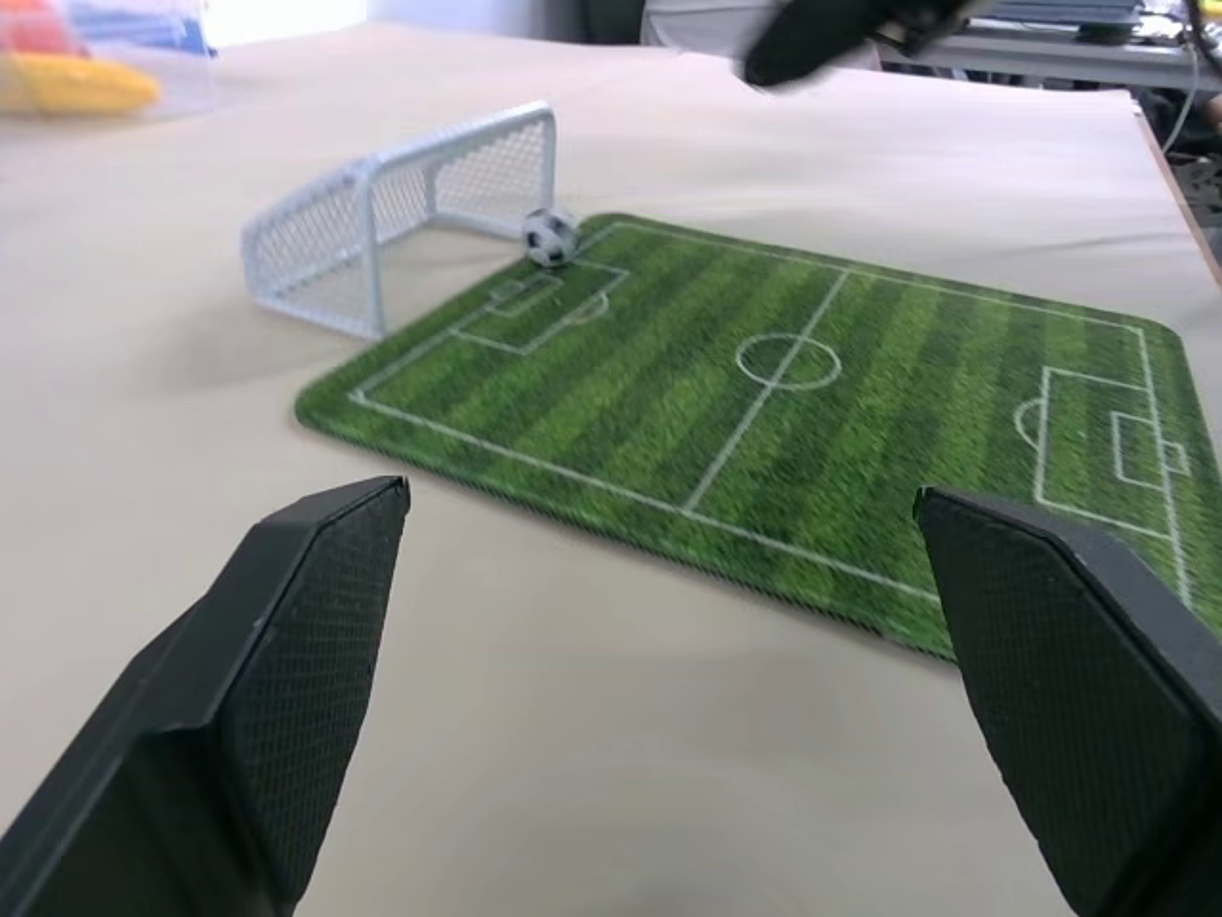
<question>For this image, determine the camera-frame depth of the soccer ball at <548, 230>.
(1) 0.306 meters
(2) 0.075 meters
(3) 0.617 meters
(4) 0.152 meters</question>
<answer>(1) 0.306 meters</answer>
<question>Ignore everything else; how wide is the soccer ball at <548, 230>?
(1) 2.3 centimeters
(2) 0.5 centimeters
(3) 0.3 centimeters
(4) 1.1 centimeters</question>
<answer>(1) 2.3 centimeters</answer>
